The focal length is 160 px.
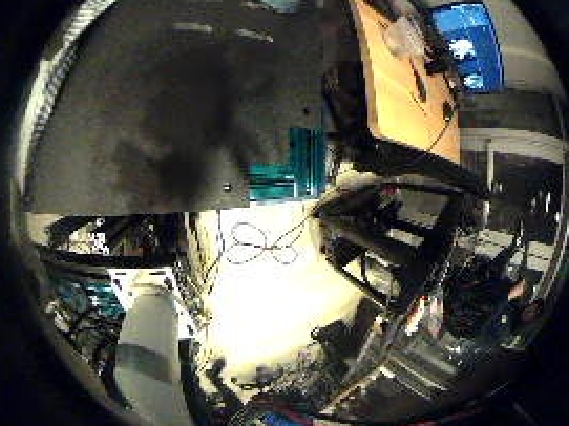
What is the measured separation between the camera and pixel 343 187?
1231 millimetres

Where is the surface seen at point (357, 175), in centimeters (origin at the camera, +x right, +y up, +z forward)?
(64.8, 32.1, 127.5)

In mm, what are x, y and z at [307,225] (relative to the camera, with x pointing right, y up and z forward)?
(180, -101, 1236)

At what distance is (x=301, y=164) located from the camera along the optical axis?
199 mm

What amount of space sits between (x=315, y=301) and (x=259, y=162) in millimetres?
1797

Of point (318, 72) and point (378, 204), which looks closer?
point (318, 72)

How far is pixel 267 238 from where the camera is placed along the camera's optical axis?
1.108 metres

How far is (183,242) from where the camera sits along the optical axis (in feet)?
1.932

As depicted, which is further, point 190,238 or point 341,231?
point 341,231

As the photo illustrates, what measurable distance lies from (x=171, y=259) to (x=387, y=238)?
75.4cm

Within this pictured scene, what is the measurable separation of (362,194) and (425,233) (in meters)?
0.641

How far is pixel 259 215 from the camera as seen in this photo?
1.036 m

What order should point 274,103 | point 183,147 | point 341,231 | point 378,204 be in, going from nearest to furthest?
1. point 183,147
2. point 274,103
3. point 341,231
4. point 378,204

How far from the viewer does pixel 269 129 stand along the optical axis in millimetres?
158

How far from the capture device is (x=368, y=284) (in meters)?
0.951

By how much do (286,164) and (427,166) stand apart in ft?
2.069

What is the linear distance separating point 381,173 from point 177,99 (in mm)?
754

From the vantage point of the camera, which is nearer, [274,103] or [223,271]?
[274,103]

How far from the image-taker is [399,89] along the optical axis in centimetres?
24.9

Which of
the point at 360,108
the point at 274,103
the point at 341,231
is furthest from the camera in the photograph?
the point at 341,231

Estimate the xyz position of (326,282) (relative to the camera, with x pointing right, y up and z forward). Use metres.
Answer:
(0.424, -0.730, 1.564)

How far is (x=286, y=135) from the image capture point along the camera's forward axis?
16.7 cm

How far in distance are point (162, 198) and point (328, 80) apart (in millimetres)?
1307
